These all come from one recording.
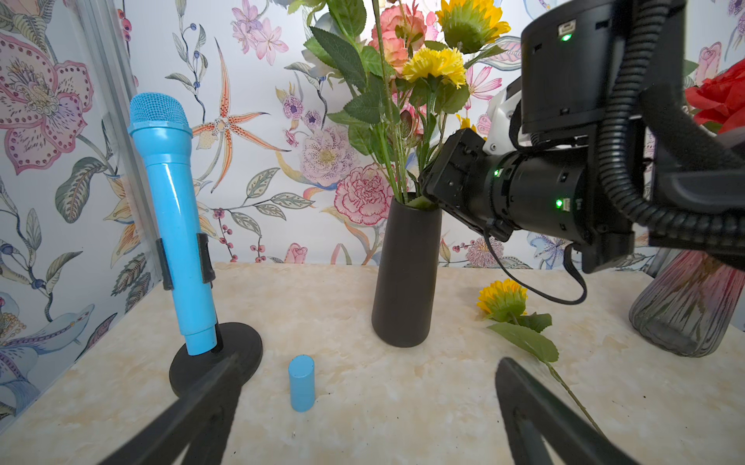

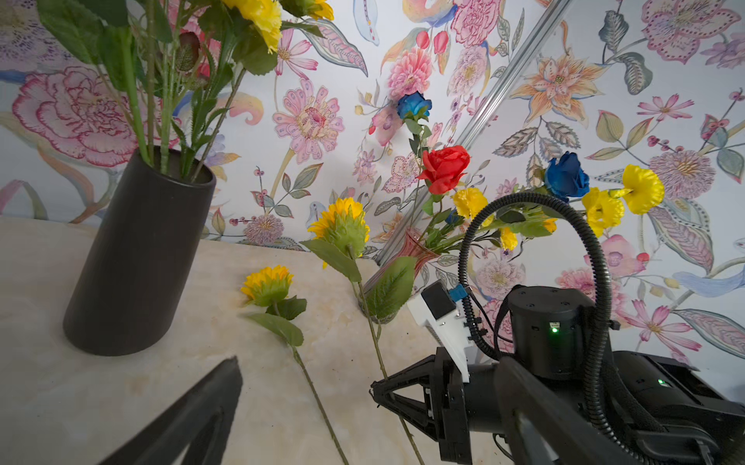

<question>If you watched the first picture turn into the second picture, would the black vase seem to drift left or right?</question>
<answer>left</answer>
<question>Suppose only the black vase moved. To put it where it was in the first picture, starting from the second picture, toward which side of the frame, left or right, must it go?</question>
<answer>right</answer>
